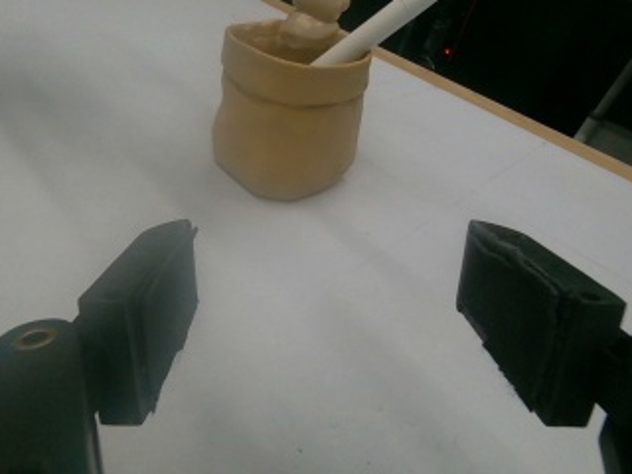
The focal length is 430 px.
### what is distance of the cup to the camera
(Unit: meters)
0.204 metres

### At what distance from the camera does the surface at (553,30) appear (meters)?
1.448 metres

